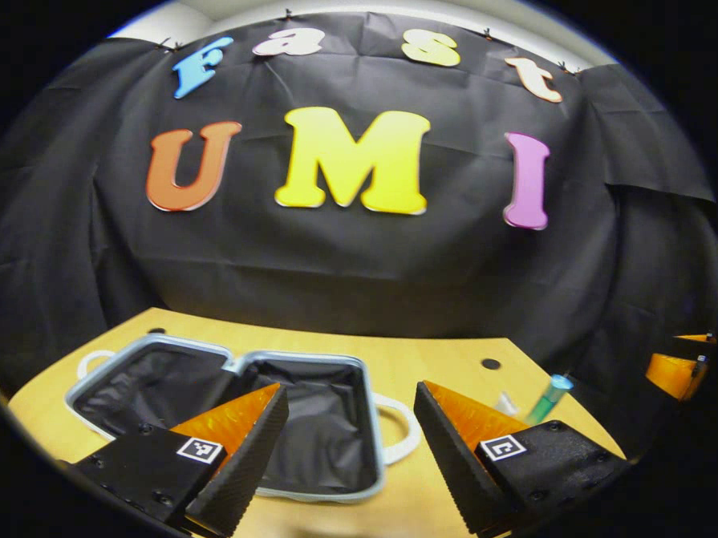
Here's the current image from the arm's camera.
The camera's distance to the open suitcase located at (320,420) comes out to 11.3 inches.
The direct distance between the open suitcase located at (320,420) and pixel (183,259) works out to 23.0 inches.
In this image, the depth of pixel (464,188) is roughly 20.2 inches.
The estimated depth of pixel (519,283) from the camera is 22.4 inches.
The camera is separated from pixel (320,325) by 24.2 inches.
Pixel (435,220) sits 21.0 inches from the camera.
